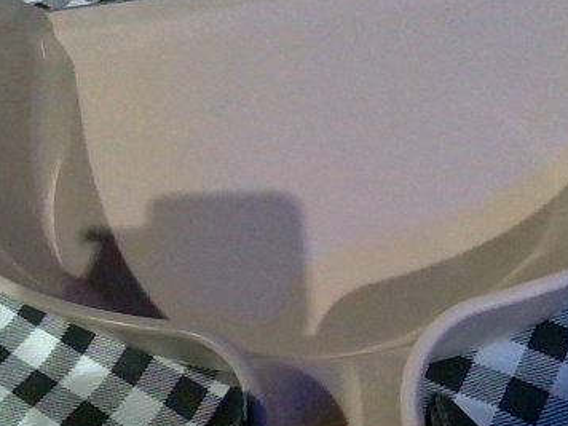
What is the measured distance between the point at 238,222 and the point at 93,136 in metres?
0.057

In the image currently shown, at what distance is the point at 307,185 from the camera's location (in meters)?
0.180

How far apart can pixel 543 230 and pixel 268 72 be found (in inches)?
3.55

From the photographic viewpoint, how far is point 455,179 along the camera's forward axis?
0.174m

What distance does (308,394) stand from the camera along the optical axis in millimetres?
101

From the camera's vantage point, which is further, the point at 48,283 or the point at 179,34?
the point at 179,34

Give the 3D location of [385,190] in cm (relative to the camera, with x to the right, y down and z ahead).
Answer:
(2.8, -0.6, 17.5)

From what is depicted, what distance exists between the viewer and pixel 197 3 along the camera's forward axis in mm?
203

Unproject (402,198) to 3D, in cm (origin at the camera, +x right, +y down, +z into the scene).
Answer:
(3.2, -0.4, 17.4)

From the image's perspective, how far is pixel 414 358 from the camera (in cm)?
9.2

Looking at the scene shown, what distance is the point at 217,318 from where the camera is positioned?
6.53 inches

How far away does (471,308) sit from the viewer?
0.095m

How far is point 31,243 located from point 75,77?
6.2 cm

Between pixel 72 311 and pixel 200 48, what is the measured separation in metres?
0.115

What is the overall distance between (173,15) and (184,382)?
0.113 meters

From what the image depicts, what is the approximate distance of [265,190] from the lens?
0.182 m

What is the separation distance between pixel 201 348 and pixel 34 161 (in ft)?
0.375

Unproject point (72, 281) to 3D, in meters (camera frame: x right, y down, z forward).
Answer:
(-0.058, 0.019, 0.172)

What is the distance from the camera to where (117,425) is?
176 millimetres
